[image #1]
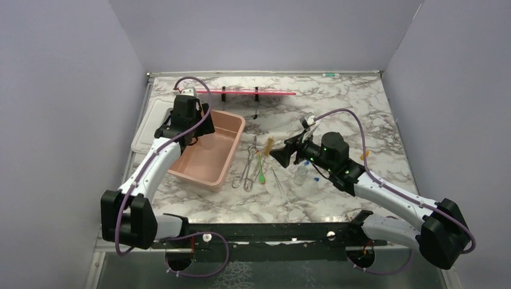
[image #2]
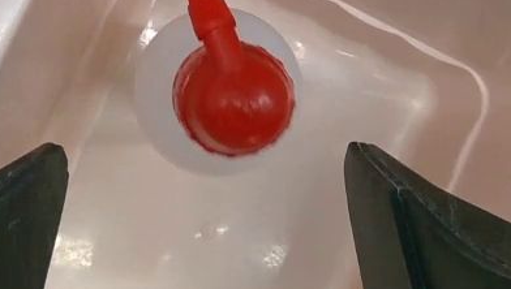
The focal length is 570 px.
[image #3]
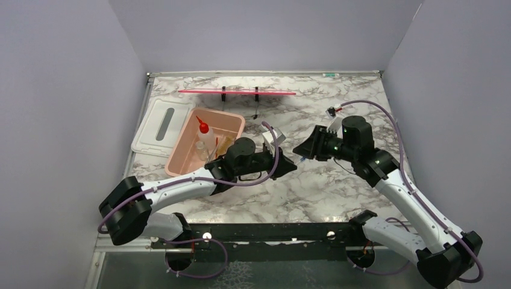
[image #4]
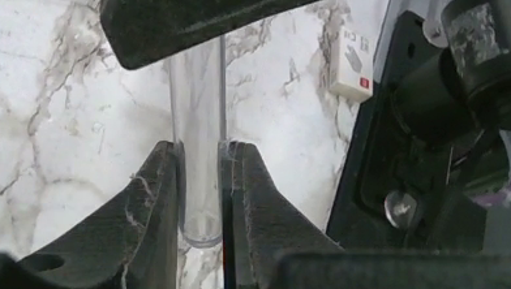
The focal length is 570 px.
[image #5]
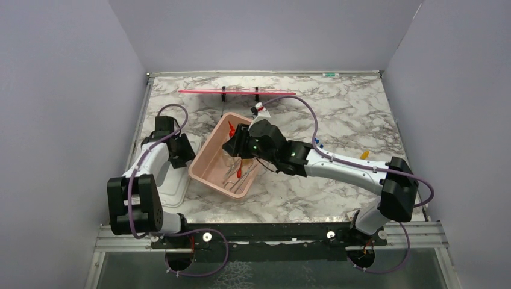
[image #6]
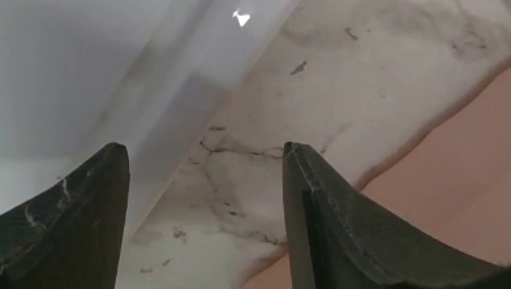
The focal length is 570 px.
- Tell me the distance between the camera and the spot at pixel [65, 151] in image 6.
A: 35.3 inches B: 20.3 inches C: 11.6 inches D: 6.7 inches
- D
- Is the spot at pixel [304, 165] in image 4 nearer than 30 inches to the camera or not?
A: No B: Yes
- B
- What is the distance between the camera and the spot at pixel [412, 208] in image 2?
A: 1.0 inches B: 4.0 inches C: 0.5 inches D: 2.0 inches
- B
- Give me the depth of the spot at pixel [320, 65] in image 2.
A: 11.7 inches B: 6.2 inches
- A
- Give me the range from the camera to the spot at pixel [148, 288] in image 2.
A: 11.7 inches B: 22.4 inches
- A
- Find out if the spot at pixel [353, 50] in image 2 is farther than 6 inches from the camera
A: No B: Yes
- B
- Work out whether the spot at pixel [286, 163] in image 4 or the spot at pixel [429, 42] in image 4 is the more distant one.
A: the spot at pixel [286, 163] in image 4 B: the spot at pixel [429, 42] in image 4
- B
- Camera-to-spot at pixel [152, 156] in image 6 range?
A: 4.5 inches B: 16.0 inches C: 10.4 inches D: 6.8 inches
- D
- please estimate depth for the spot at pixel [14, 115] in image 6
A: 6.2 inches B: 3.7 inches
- A
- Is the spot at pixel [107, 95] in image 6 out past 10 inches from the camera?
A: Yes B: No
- B
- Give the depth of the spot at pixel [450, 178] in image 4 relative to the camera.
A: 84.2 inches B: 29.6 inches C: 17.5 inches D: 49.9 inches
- C
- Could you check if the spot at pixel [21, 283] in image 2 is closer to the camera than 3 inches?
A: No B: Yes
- A
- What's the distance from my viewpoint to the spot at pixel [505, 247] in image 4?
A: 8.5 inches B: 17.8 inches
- B
